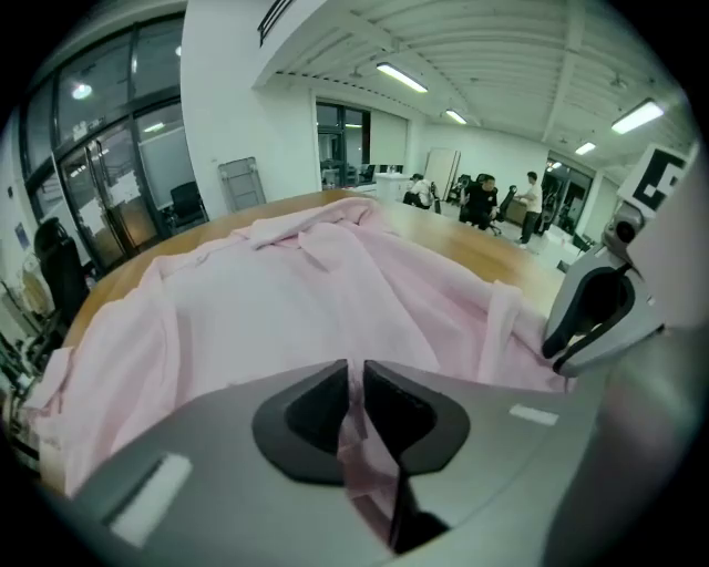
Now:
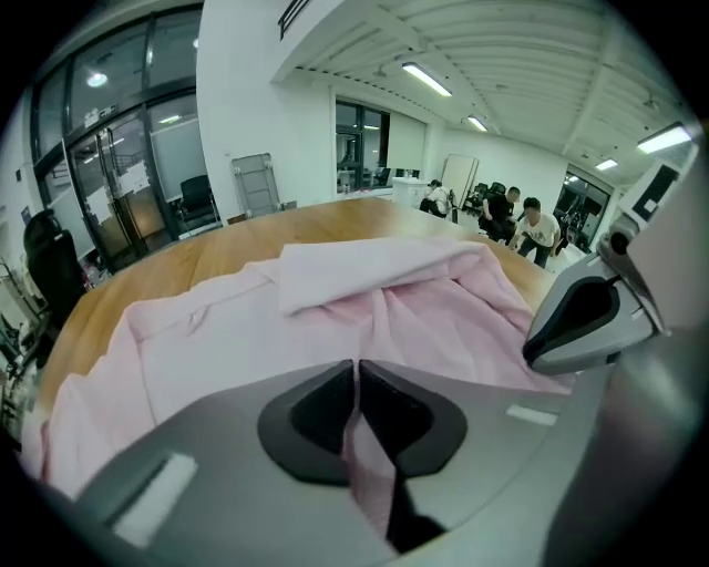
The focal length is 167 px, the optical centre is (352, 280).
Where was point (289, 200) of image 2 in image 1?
[275, 200]
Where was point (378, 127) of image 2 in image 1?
[360, 126]
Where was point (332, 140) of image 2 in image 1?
[314, 140]
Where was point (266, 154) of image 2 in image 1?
[251, 158]
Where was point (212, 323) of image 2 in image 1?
[211, 260]
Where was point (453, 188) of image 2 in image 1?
[435, 181]
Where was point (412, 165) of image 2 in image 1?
[396, 160]
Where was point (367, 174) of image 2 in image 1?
[351, 172]
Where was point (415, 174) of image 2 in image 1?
[399, 169]
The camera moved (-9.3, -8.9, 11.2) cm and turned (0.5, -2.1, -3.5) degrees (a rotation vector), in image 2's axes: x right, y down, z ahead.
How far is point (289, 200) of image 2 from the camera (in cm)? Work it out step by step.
Same point in image 1: (275, 200)
Lens distortion: too large to triangulate
Depth by eye ≈ 294.4 cm
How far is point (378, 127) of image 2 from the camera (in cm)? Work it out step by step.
Same point in image 1: (360, 126)
Lens distortion: too large to triangulate
Depth by eye ≈ 341.6 cm
